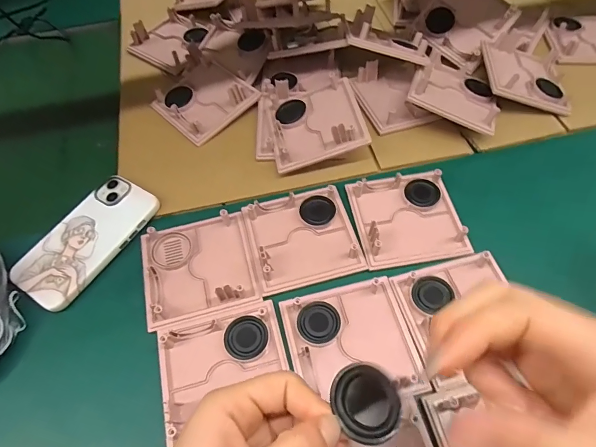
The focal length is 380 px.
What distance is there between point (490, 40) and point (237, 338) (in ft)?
1.667

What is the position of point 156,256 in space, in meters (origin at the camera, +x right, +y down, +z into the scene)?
(-0.143, 0.034, 0.388)

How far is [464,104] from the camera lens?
0.458 metres

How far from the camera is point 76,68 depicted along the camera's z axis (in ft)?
2.145

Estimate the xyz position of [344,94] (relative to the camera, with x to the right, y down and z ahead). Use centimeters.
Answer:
(5.6, -15.6, 46.8)

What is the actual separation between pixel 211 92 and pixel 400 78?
254mm

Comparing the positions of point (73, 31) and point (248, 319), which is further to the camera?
point (73, 31)

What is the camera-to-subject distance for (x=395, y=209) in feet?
1.343

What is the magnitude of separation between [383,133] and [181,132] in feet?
0.830

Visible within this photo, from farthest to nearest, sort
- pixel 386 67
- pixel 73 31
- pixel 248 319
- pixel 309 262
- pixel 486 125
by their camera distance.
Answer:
pixel 73 31 > pixel 386 67 > pixel 486 125 > pixel 309 262 > pixel 248 319

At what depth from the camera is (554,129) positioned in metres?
0.466

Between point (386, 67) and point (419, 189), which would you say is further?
point (386, 67)

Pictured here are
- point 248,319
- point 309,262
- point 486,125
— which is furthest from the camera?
point 486,125

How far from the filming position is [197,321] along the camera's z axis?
34.7 centimetres

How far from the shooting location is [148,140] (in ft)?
1.578

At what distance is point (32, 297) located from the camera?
0.364 m

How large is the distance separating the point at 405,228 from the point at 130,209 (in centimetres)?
29.3

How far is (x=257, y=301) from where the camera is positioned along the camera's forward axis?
358 mm

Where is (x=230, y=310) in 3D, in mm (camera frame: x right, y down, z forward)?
(-63, 81, 353)

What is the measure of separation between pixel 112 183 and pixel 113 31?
0.394 meters

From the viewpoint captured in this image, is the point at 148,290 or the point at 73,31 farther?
the point at 73,31

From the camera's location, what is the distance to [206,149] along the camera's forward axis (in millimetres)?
473

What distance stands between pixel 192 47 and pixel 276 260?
1.112 feet
